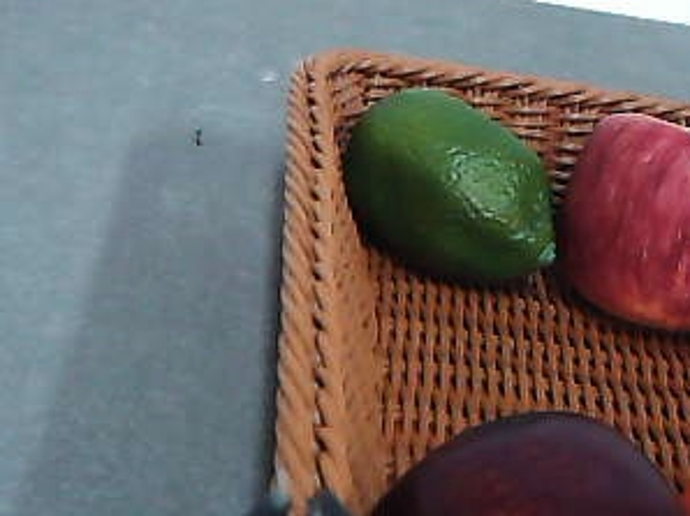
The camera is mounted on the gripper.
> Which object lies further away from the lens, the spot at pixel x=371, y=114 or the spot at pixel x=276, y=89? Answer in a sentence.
Of the spot at pixel x=371, y=114 and the spot at pixel x=276, y=89, the one farther from the camera is the spot at pixel x=276, y=89.
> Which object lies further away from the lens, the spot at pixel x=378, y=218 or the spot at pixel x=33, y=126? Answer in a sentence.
Of the spot at pixel x=378, y=218 and the spot at pixel x=33, y=126, the one farther from the camera is the spot at pixel x=33, y=126.
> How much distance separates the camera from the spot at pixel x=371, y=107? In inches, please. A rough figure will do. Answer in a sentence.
The spot at pixel x=371, y=107 appears at a camera distance of 15 inches.
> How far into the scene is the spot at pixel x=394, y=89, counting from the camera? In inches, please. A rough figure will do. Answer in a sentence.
The camera sees the spot at pixel x=394, y=89 at a depth of 16 inches.
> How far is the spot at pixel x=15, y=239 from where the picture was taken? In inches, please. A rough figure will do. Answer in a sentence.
The camera is separated from the spot at pixel x=15, y=239 by 15 inches.
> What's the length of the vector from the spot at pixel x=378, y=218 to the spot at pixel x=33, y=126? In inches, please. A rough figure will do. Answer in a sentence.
A straight line from the spot at pixel x=378, y=218 to the spot at pixel x=33, y=126 would be 6 inches long.
